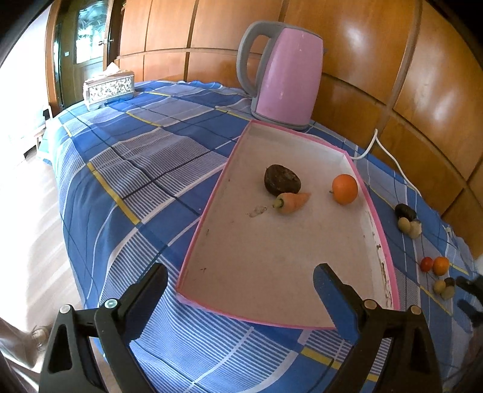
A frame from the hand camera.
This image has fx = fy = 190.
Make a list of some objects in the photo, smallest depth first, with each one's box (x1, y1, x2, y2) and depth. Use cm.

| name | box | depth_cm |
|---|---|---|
| white tray | [176, 120, 399, 329] | 15.3 |
| orange carrot | [273, 193, 311, 214] | 18.0 |
| dark brown avocado | [264, 164, 301, 197] | 20.1 |
| orange fruit | [331, 174, 358, 205] | 20.8 |
| pink electric kettle | [237, 21, 323, 130] | 32.2 |

